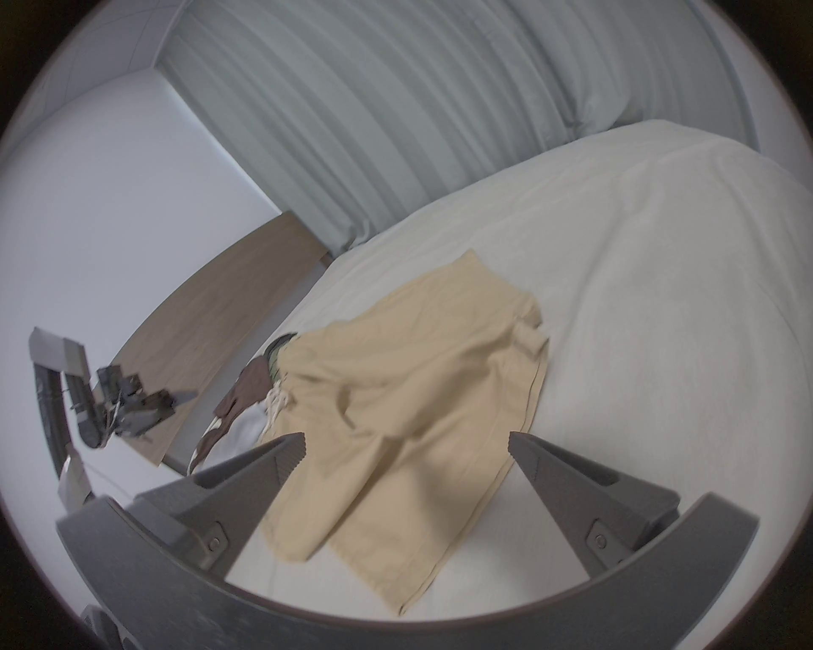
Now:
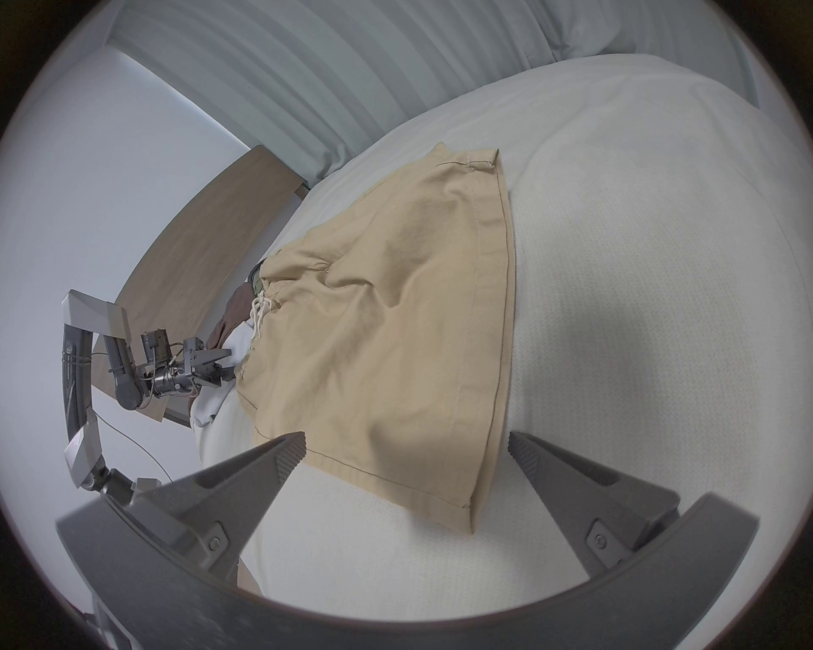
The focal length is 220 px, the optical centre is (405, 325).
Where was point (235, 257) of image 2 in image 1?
[254, 319]
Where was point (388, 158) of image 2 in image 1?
[414, 249]
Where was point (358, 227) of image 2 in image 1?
[387, 365]
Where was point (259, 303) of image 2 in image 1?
[275, 396]
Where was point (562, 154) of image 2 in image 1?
[608, 301]
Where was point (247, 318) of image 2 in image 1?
[260, 400]
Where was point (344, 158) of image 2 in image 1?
[368, 233]
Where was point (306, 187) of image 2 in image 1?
[331, 256]
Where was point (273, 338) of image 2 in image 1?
hidden
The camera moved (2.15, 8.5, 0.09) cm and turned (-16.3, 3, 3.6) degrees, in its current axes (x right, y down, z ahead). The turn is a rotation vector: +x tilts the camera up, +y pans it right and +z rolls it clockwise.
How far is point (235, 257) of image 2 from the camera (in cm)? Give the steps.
Same point in image 1: (254, 319)
Lens distortion: too large to triangulate
Depth ≈ 87.7 cm
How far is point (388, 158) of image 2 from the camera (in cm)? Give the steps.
Same point in image 1: (414, 249)
Lens distortion: too large to triangulate
Depth ≈ 50.7 cm
